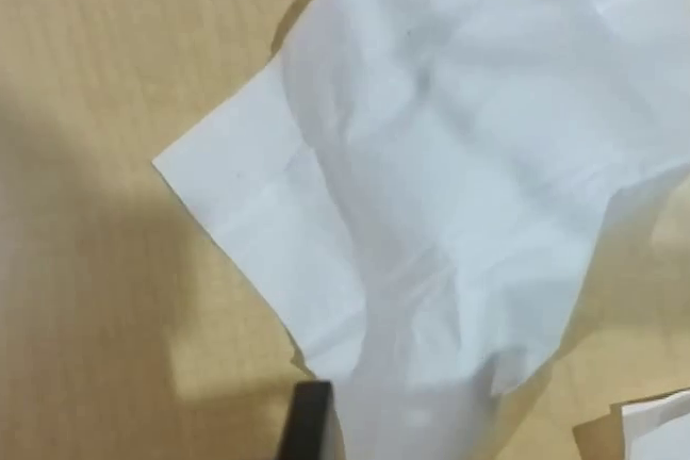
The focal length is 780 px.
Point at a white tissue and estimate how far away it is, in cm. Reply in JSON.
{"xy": [480, 100], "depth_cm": 22.3}
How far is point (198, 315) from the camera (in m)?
0.27
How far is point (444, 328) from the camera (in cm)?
22.6
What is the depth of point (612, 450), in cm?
28.6
